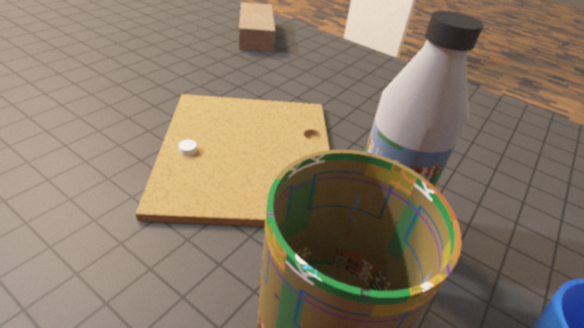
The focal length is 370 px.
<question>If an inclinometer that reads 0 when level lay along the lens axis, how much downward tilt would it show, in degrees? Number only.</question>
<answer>40</answer>
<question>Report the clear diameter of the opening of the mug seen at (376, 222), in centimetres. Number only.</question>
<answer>9.3</answer>
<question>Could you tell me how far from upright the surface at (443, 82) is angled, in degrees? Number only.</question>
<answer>24</answer>
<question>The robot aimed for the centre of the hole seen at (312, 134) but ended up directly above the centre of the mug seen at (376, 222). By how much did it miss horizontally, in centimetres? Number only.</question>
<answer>22.2</answer>
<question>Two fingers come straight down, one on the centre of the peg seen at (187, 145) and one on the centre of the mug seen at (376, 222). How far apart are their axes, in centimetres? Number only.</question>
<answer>21.9</answer>
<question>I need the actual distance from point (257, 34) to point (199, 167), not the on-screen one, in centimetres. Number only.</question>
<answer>31.3</answer>
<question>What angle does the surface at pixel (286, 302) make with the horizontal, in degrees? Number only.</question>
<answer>90</answer>
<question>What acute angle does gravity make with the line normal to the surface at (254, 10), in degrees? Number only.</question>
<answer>0</answer>
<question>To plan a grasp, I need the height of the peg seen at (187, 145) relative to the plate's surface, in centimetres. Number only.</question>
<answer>0.8</answer>
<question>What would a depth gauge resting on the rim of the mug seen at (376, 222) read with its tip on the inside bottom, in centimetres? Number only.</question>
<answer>11.5</answer>
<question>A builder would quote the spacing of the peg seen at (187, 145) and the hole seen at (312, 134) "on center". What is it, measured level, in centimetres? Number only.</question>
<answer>14.1</answer>
